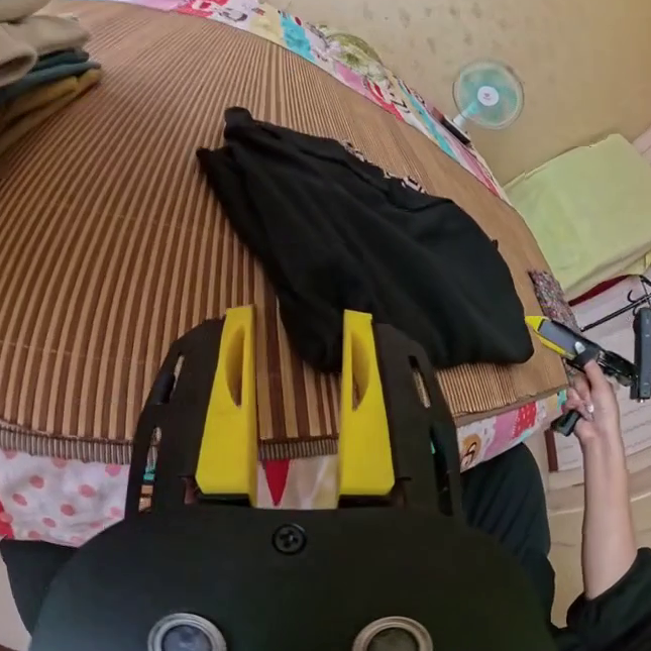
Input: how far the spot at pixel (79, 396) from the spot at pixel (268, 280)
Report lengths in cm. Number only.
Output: 16.0
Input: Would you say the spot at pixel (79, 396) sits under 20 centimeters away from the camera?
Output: Yes
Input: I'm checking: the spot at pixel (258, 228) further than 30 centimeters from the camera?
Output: No
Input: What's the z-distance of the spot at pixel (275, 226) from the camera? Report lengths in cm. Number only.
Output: 22.1
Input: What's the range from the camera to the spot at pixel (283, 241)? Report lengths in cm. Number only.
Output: 22.0
